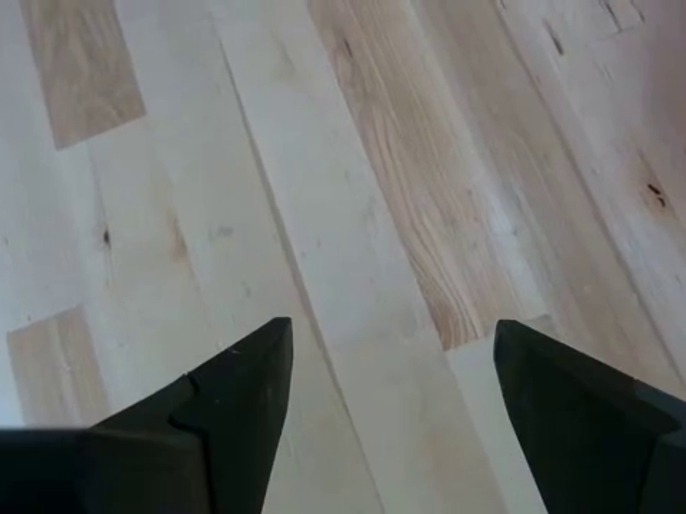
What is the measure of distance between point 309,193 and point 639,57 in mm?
151

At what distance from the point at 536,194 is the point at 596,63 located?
0.064m

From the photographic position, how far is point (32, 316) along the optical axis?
206 millimetres

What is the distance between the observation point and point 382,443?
0.587 ft

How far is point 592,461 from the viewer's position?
69mm

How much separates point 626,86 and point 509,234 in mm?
81

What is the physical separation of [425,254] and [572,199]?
0.064 meters

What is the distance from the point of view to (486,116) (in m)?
0.196

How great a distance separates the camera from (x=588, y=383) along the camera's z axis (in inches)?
2.83

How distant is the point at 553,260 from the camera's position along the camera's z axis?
183 mm

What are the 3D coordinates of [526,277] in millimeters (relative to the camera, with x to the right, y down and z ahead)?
(73, 8, 183)

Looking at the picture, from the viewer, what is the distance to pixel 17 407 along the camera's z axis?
199 millimetres

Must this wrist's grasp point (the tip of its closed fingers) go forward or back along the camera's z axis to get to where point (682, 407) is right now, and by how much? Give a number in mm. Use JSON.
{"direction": "back", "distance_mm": 44}

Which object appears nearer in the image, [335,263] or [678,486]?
[678,486]

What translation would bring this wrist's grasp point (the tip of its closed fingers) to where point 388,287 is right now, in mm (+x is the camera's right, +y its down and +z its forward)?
(6, -6, 80)

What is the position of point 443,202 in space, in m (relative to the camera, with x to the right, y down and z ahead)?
(0.042, -0.023, 0.192)

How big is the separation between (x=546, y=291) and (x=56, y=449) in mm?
178

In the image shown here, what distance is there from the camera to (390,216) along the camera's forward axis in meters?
0.194

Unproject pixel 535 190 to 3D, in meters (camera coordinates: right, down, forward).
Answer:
(0.079, -0.027, 0.188)

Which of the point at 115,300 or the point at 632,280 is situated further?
the point at 115,300

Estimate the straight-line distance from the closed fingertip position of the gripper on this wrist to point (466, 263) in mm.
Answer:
88

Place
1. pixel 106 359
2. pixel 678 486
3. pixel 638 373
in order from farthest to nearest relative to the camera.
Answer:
pixel 106 359 > pixel 638 373 > pixel 678 486

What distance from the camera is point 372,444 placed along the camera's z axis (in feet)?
0.589

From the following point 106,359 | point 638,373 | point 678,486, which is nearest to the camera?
point 678,486

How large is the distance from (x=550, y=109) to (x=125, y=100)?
0.628 ft

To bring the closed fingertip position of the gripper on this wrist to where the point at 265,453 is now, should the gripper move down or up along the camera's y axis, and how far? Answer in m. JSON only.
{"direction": "down", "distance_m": 0.017}
